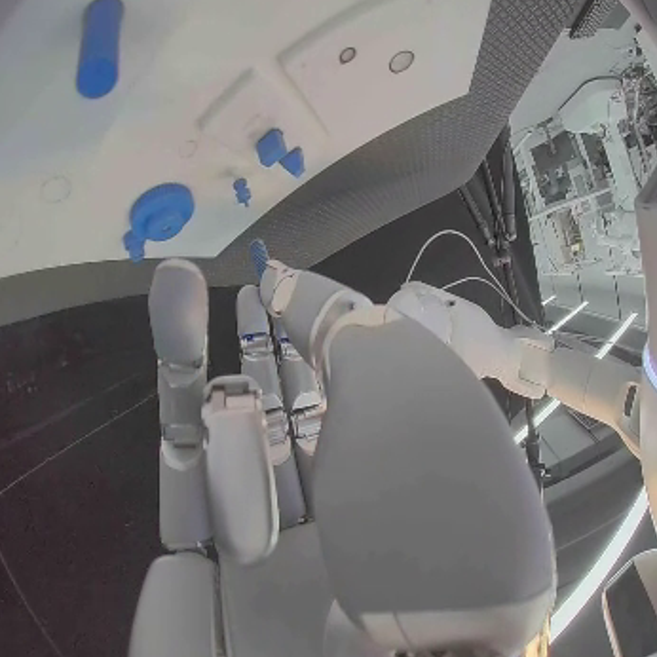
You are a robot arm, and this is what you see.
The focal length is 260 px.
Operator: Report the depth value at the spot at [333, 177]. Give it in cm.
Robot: roughly 33.5 cm
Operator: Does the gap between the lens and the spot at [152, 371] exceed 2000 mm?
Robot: no
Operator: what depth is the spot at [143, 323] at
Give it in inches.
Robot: roughly 28.6 in
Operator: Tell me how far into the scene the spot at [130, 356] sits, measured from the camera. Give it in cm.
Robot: roughly 66.5 cm
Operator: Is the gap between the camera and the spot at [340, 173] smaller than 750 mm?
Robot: yes
